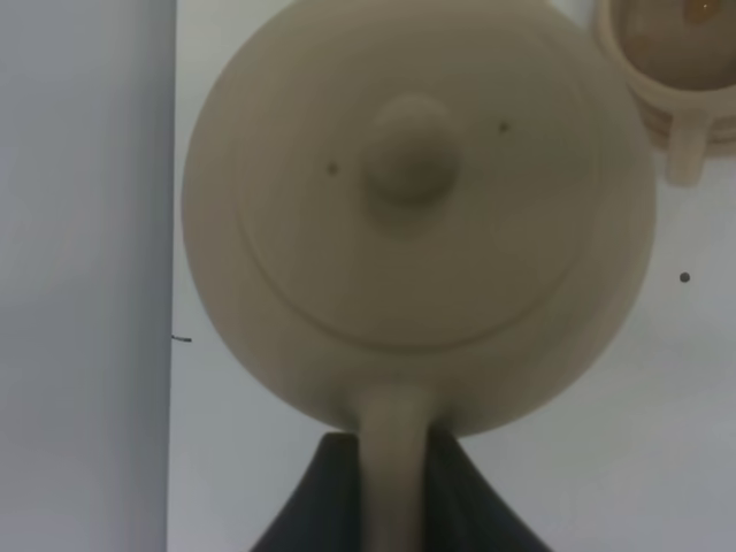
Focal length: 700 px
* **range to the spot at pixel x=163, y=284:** 26.9cm
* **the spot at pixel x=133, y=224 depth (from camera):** 26.6cm
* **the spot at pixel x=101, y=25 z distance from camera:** 25.0cm
